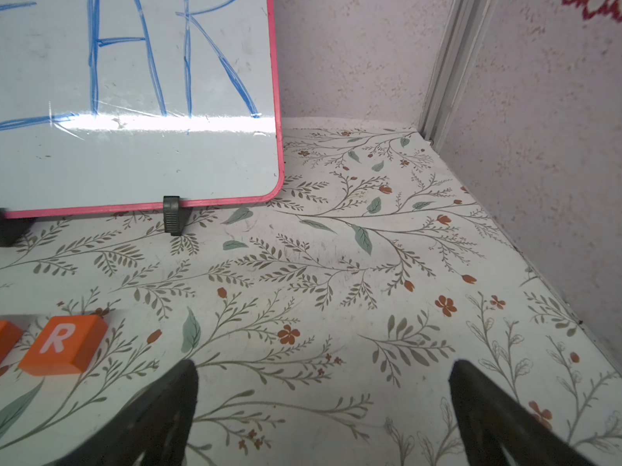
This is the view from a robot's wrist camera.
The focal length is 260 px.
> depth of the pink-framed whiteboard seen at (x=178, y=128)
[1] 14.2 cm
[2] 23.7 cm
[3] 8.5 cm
2
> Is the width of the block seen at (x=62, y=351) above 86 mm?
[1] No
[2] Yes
1
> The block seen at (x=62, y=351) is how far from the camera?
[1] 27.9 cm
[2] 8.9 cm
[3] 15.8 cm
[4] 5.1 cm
3
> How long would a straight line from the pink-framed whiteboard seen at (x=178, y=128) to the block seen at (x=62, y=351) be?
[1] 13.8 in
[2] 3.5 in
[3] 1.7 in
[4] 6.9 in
4
